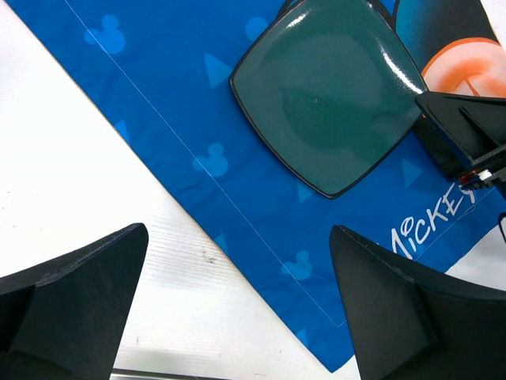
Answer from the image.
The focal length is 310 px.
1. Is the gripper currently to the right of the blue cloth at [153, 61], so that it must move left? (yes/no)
Yes
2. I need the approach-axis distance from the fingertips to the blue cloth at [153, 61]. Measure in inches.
8.3 in
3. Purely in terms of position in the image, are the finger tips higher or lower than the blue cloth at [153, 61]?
Lower
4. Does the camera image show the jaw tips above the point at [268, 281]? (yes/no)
Yes
